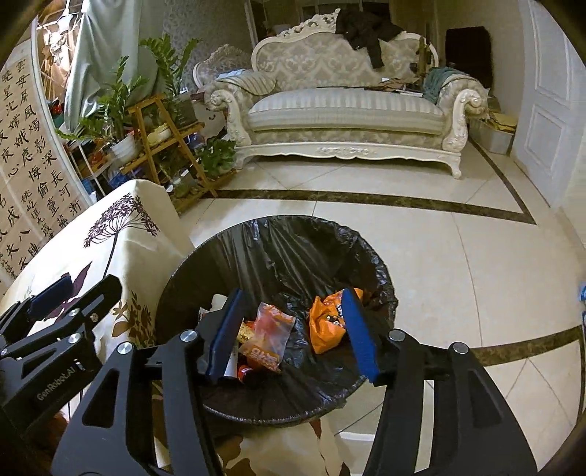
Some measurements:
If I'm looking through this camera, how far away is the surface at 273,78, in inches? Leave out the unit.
63.7
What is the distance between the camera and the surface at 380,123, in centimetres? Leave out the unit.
114.2
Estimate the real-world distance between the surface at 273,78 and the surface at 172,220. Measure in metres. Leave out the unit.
1.783
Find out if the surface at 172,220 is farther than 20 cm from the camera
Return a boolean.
true
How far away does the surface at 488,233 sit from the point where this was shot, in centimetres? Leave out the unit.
87.6
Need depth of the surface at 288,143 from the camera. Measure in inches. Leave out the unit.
56.1
